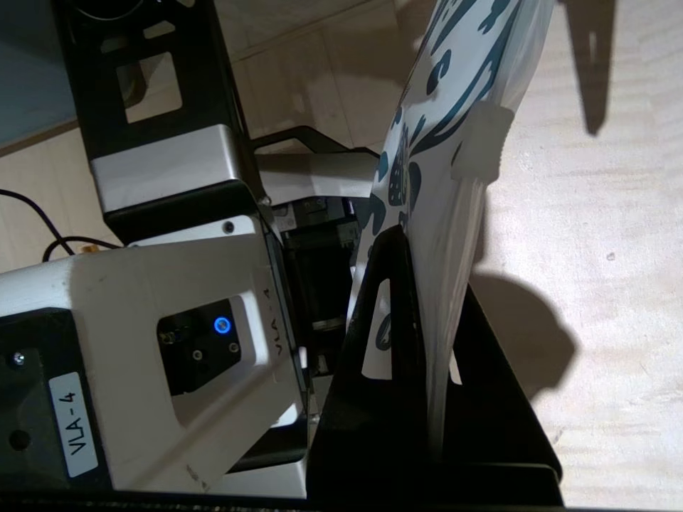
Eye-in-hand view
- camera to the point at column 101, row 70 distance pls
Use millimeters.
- 459 mm.
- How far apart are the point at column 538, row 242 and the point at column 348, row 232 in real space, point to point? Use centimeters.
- 66.8 cm.
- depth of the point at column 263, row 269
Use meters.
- 0.427 m.
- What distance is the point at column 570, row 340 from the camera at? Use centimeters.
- 27.3 cm.
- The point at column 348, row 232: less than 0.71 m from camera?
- No.
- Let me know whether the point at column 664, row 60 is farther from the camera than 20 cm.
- Yes.
